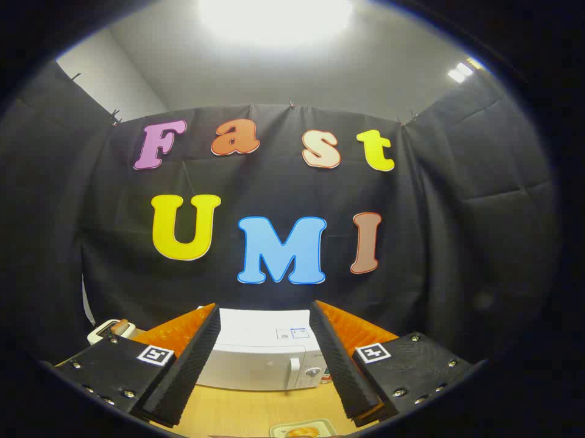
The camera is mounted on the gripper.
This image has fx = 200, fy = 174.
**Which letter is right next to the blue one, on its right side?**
The brown letter I

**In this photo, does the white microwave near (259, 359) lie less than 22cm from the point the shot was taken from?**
no

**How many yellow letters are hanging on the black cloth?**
Two

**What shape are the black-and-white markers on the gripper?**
Square

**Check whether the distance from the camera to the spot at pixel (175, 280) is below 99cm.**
yes

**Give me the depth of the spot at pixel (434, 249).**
78.7cm

